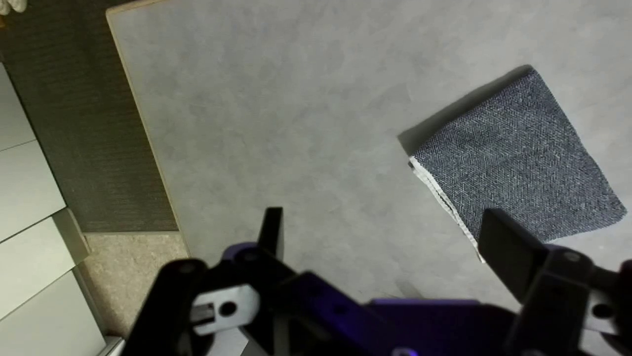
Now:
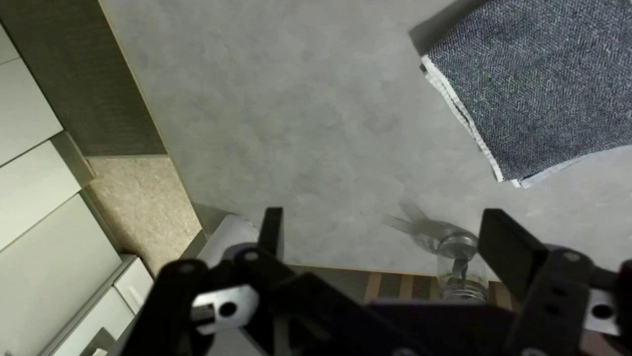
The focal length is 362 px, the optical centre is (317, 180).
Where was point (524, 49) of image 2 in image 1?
[491, 153]
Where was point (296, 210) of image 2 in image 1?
hidden
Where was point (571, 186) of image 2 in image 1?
hidden
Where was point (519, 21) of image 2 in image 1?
[485, 132]
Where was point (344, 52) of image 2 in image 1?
[344, 150]
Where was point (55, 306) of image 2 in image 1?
out of view
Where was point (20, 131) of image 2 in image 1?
[24, 208]
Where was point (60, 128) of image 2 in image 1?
[63, 205]
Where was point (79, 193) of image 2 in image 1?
[72, 270]
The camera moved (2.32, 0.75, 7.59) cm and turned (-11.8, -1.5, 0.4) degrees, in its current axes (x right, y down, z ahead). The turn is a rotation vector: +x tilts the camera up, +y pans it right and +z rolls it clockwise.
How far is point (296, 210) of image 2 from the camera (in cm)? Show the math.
Match in image 1: hidden, so can't triangulate
Depth ≈ 74.7 cm
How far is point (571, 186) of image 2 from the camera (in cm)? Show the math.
Match in image 1: hidden, so can't triangulate
Depth ≈ 56.1 cm
